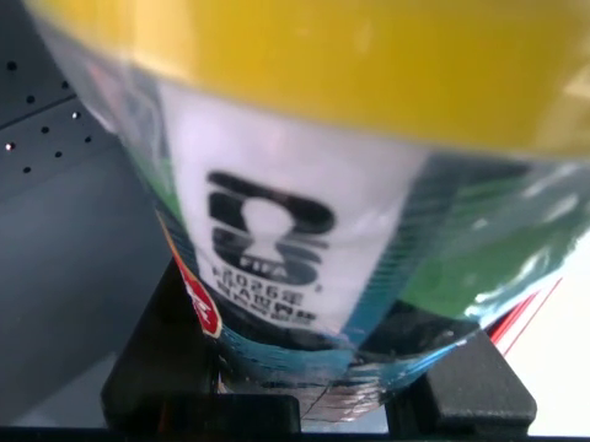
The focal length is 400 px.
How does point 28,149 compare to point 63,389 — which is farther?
point 28,149

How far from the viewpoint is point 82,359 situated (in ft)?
0.72

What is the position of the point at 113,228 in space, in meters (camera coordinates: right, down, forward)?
(-0.128, 0.006, 0.273)

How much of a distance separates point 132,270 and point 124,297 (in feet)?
0.06

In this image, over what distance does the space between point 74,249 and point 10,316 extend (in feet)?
0.18

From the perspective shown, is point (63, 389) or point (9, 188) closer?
point (63, 389)

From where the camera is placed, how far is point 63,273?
0.25 m

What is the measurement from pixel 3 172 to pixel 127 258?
0.11 m

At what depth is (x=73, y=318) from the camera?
9.13 inches

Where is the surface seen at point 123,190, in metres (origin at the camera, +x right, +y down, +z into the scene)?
(-0.130, -0.023, 0.293)

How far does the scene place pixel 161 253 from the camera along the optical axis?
0.27 meters

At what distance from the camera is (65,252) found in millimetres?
257

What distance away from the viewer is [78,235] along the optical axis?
26.5cm

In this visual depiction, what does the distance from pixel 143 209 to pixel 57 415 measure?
5.62 inches

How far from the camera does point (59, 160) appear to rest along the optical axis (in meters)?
0.29

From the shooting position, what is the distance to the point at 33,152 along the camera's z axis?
0.27 metres

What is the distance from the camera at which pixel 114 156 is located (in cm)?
31.2

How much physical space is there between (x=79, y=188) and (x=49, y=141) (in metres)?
0.04

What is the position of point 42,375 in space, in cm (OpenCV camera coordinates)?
(-14.1, 8.6, 21.0)

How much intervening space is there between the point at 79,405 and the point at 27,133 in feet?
0.60
